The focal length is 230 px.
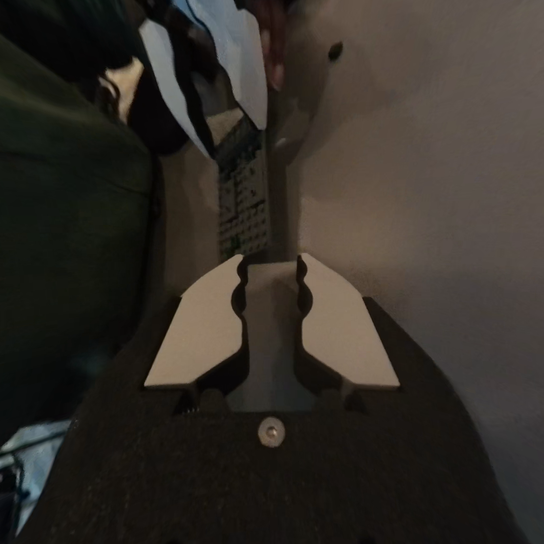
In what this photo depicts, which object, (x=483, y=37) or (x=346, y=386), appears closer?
(x=346, y=386)

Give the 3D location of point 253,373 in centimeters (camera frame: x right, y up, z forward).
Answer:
(-1.3, -7.2, 16.3)

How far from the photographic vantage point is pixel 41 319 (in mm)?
191

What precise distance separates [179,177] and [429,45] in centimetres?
23.5

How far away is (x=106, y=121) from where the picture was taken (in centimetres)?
25.7

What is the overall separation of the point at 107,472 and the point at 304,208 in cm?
15.3

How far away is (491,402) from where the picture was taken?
0.311 feet

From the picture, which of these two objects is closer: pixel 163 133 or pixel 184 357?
pixel 184 357

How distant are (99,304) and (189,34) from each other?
0.242 metres

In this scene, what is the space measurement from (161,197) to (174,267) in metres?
0.099

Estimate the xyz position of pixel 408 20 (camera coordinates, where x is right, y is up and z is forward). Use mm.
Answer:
(84, 155, 140)

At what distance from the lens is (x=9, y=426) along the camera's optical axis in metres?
0.189

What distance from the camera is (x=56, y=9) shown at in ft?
0.884

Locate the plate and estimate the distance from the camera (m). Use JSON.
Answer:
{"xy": [244, 206], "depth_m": 0.169}

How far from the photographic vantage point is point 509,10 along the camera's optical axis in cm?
11.2

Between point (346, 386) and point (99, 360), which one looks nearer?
point (346, 386)

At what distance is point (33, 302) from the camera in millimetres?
187

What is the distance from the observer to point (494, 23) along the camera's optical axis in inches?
4.52
